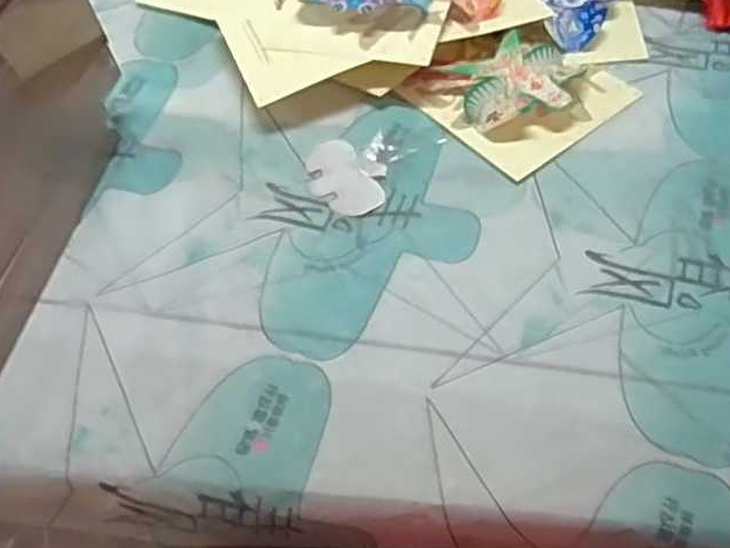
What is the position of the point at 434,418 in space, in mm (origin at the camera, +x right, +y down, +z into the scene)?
(51, 105, 498)

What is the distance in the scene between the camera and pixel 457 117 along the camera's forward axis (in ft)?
2.206

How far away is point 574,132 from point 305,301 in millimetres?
298

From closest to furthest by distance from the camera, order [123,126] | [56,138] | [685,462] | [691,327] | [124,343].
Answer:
1. [685,462]
2. [691,327]
3. [124,343]
4. [56,138]
5. [123,126]

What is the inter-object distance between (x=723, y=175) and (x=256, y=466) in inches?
18.16

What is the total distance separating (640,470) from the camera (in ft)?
1.498

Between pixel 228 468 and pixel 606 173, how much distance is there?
15.92 inches

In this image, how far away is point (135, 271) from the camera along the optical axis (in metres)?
0.611

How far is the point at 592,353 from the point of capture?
509 millimetres

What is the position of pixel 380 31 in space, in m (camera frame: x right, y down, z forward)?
(0.017, -0.238, 0.698)

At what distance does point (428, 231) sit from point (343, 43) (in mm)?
226

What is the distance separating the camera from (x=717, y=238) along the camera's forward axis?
1.829ft

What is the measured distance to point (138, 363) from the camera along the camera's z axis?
559 mm

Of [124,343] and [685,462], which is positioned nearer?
[685,462]

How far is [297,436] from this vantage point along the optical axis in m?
0.507

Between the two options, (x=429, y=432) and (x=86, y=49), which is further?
(x=86, y=49)

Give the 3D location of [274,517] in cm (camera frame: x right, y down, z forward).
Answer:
(-6.3, 17.2, 49.1)

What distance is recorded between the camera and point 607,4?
2.396 feet

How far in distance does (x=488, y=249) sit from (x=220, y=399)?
0.247 meters

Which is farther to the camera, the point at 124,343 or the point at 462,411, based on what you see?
the point at 124,343

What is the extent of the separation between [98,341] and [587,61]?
53.6 cm

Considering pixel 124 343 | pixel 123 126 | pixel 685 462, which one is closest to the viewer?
pixel 685 462

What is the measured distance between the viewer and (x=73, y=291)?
608 millimetres
